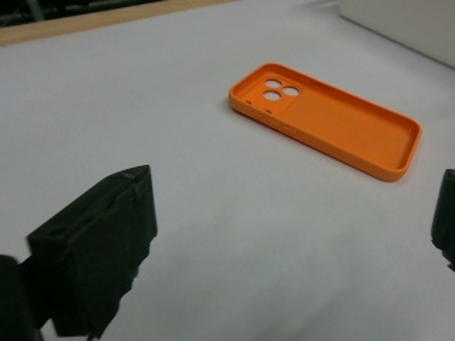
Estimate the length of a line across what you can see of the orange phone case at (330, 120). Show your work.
Actual size ~ 15.5 cm
Endpoints: (242, 81), (411, 156)
Size in the image = sqrt((411 - 242)**2 + (156 - 81)**2) = 185 px
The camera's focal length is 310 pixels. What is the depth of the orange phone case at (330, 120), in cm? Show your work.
Depth = focal length * actual size / size in the image = 310 * 15.5 / 185 = 26.0 cm
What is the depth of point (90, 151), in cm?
21.6
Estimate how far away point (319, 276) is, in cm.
16.8
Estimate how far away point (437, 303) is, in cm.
16.3
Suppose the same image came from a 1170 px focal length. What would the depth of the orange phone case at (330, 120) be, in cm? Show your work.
Depth = focal length * actual size / size in the image = 1170 * 15.5 / 185 = 98.0 cm
